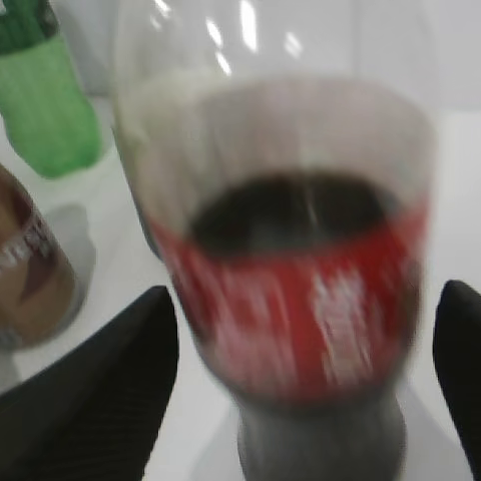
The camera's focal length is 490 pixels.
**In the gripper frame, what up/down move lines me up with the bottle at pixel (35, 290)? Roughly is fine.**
Down: 44 mm.

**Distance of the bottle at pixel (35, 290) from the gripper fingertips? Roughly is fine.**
~154 mm.

